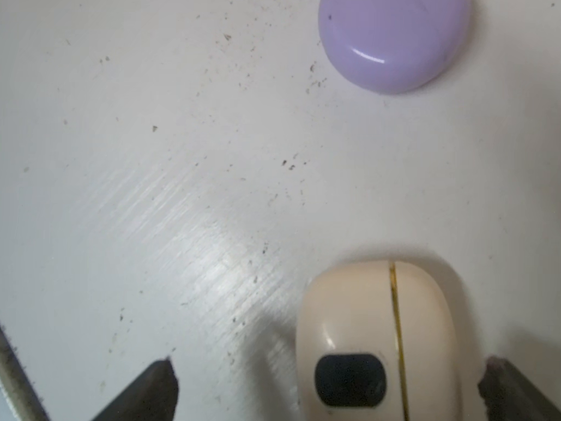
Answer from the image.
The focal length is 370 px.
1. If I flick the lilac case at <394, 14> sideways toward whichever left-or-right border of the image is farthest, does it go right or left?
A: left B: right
A: left
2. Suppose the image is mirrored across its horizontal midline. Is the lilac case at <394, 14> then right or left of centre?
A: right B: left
A: right
